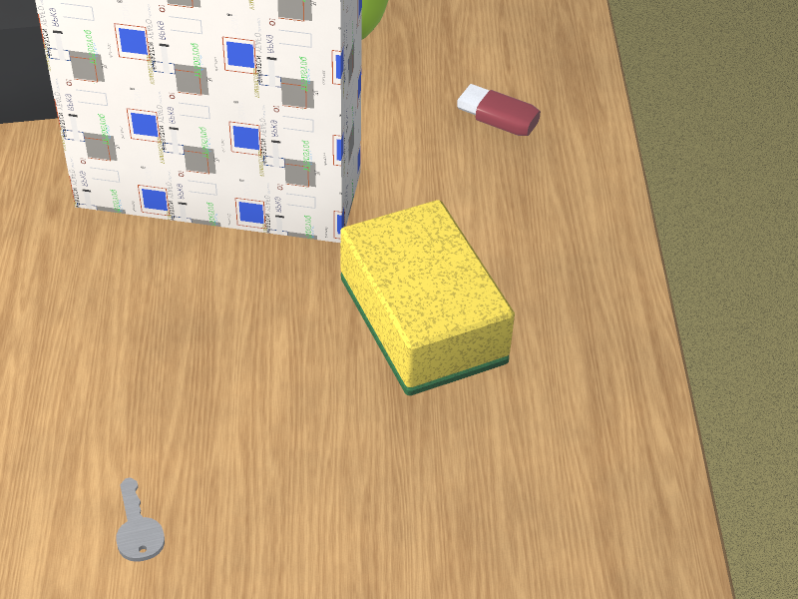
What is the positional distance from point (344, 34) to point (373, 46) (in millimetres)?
222

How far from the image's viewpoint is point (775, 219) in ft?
7.06

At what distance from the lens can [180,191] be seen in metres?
0.84

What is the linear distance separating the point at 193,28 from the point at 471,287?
0.638ft

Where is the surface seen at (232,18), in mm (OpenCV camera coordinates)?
(-83, -141, 740)

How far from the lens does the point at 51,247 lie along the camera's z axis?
0.84m

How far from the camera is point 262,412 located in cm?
76.4

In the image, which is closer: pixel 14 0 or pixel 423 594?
pixel 423 594

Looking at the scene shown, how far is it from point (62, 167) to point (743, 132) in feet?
5.20

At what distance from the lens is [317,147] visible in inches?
31.29

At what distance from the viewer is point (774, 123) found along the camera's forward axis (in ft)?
7.53

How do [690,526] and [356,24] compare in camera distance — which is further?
[356,24]

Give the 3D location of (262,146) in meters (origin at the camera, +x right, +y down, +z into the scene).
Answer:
(-0.074, -0.083, 0.801)

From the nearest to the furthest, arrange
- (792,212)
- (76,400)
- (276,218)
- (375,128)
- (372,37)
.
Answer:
(76,400)
(276,218)
(375,128)
(372,37)
(792,212)

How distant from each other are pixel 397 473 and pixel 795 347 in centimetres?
135.6

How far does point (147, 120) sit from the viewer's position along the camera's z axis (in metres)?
0.80

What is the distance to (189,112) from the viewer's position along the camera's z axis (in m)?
0.79
